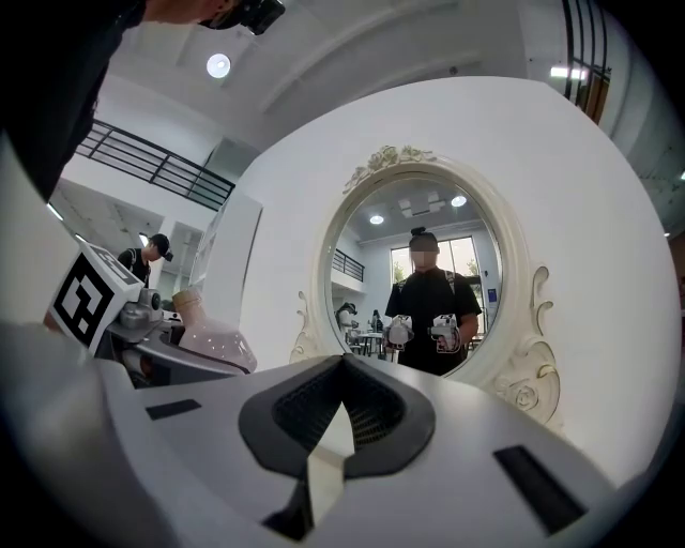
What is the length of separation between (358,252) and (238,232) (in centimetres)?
90.5

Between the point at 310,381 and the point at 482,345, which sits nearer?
the point at 310,381

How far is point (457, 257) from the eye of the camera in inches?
11.93

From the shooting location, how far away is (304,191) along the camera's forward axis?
72.7cm

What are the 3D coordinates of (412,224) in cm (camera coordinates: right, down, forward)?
(17.9, -13.1, 38.5)

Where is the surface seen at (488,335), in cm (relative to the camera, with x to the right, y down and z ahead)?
(26.0, 10.7, 22.1)

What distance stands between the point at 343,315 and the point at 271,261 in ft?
1.604

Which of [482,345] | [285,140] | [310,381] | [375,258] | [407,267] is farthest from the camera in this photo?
[285,140]

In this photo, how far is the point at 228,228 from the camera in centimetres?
88.8

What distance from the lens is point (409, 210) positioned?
398 mm

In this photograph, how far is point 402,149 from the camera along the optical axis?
1.246ft

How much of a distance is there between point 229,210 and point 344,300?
3.304 ft

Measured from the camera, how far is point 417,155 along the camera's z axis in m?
0.358

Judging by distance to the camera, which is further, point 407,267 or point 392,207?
point 392,207

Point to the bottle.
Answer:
[217, 340]

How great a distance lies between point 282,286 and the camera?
61.9cm

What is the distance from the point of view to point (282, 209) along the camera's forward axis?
82.7 cm

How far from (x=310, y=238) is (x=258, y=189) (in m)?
1.231
